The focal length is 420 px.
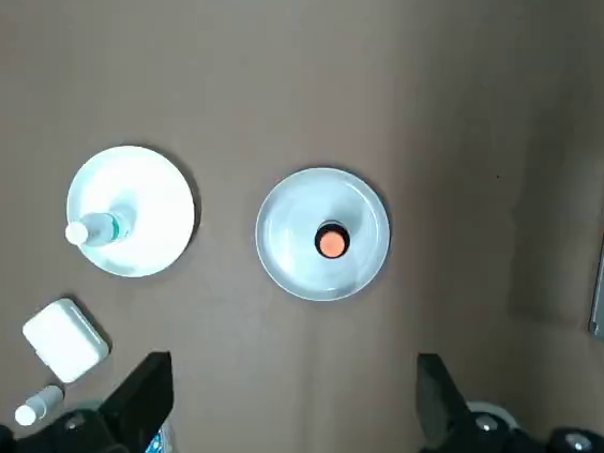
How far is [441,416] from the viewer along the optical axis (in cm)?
10.6

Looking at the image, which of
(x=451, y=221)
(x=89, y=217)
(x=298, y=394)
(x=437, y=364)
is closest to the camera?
(x=437, y=364)

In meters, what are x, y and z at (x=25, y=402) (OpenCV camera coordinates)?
(-0.425, 0.270, 0.652)

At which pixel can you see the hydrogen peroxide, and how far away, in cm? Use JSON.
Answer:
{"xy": [95, 229], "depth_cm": 53.2}

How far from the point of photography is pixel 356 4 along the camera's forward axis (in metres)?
0.557

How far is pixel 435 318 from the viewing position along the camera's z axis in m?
0.588

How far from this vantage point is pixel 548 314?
0.574m

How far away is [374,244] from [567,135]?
30.3 centimetres

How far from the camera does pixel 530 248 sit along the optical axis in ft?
1.863

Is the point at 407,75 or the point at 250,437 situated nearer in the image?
the point at 407,75

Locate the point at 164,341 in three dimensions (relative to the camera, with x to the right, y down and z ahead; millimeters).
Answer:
(-204, 170, 624)

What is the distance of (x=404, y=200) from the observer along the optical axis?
0.577 metres

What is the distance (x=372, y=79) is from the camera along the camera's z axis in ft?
1.854

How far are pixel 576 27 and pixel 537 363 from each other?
0.468 meters

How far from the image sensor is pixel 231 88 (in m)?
0.582

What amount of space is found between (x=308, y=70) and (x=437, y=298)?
1.205ft

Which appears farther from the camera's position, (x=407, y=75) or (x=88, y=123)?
(x=88, y=123)

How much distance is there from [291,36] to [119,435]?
55.8 centimetres
